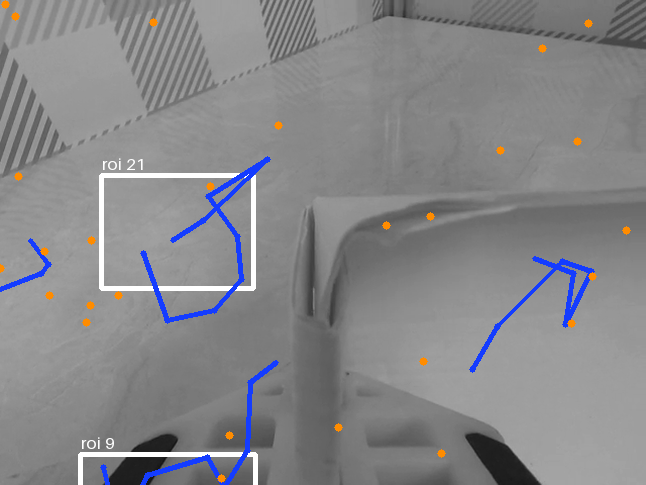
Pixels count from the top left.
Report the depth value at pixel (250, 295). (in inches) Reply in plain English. Pixel (250, 295) sits 8.1 inches from the camera.
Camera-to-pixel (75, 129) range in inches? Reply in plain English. The z-distance from the camera to pixel (75, 129) is 14.8 inches.
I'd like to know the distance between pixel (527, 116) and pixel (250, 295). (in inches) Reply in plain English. Pixel (527, 116) and pixel (250, 295) are 10.4 inches apart.
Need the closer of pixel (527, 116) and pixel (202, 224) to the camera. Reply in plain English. Of pixel (527, 116) and pixel (202, 224), the camera is closer to pixel (202, 224).
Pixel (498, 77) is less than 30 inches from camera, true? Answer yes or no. Yes
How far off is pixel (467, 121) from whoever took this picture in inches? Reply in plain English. The camera sees pixel (467, 121) at a depth of 12.6 inches.
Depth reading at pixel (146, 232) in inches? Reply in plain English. Seen from the camera, pixel (146, 232) lies at a depth of 9.9 inches.
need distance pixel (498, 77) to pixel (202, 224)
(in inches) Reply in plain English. From pixel (498, 77) to pixel (202, 224) it is 12.4 inches.
